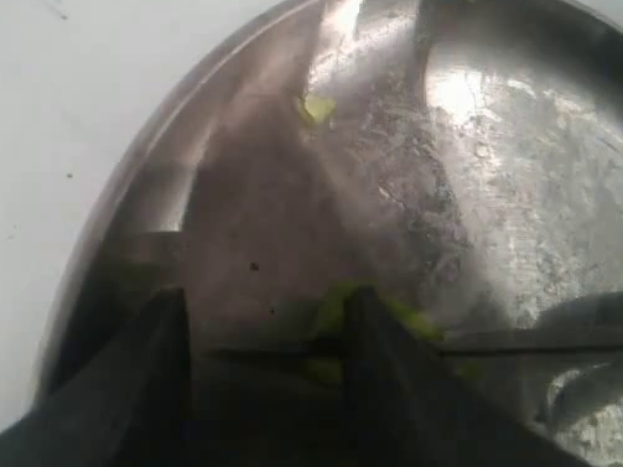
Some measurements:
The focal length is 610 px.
The approach depth from the fingertips to the plate at (505, 128) is about 2.0 inches.
With respect to the gripper tips, the lateral displacement of the plate at (505, 128) is 2.5 inches to the right.
In the wrist camera image, pointing straight at the plate at (505, 128) requires the gripper to move up.
